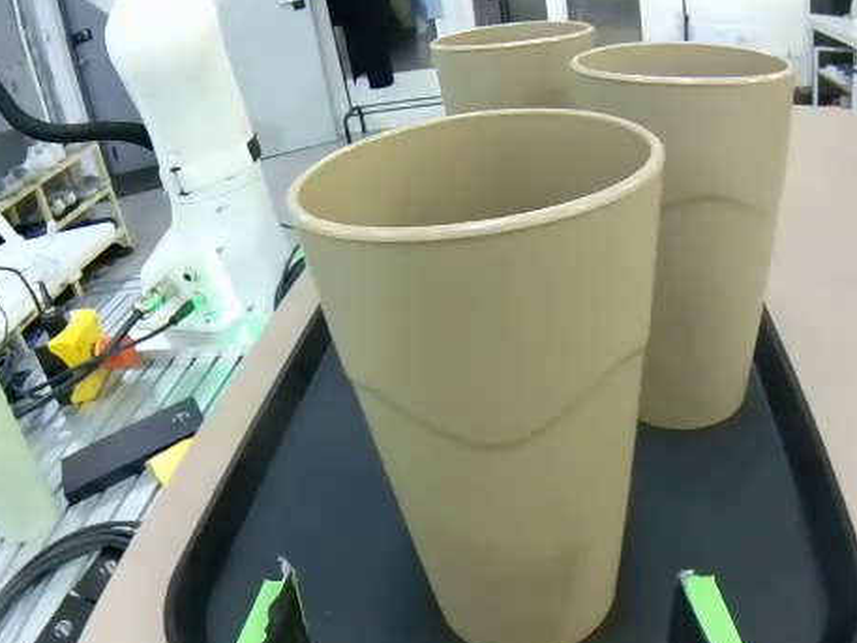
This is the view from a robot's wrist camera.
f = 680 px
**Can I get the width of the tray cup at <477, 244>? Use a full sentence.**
The span of the tray cup at <477, 244> from edge to edge is 7.0 centimetres.

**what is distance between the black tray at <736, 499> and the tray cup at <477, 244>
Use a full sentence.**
distance from the black tray at <736, 499> to the tray cup at <477, 244> is roughly 18.7 centimetres

